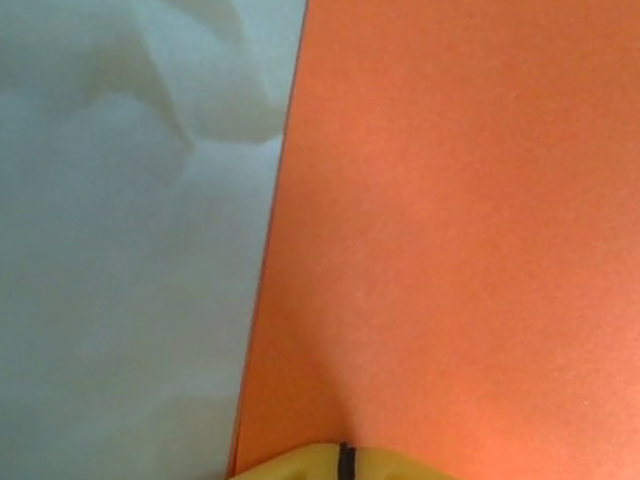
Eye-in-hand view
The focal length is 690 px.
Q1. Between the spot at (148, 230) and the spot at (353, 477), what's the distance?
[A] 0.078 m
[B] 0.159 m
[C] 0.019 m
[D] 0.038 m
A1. [D]

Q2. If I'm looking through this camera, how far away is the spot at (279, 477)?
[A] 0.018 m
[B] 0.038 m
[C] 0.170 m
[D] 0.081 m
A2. [D]

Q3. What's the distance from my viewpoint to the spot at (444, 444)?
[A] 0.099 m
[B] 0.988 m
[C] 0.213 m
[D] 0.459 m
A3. [A]

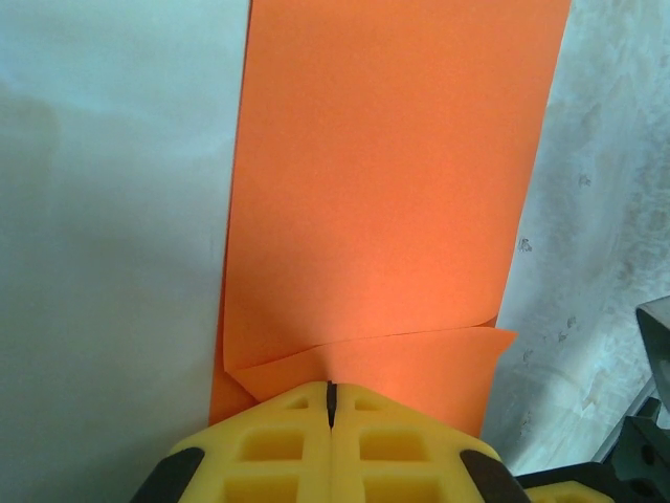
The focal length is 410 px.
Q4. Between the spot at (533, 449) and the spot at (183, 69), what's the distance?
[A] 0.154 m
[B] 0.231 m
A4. [B]

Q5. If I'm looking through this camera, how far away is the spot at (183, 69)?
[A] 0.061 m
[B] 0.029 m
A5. [A]

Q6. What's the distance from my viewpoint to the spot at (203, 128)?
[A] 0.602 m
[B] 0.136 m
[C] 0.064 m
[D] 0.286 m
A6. [C]

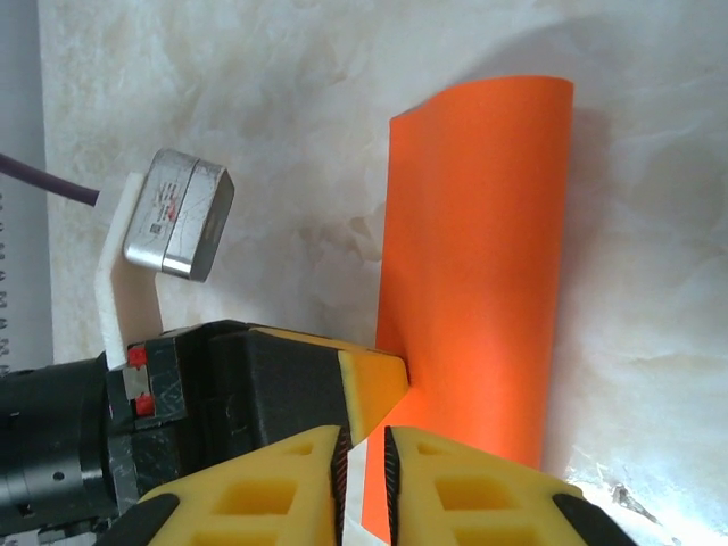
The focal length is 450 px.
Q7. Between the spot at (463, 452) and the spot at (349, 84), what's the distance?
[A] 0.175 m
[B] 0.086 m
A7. [A]

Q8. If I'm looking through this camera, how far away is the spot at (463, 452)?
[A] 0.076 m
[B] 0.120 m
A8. [A]

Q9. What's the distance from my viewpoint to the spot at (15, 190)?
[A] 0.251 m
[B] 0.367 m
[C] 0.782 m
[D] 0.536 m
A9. [D]

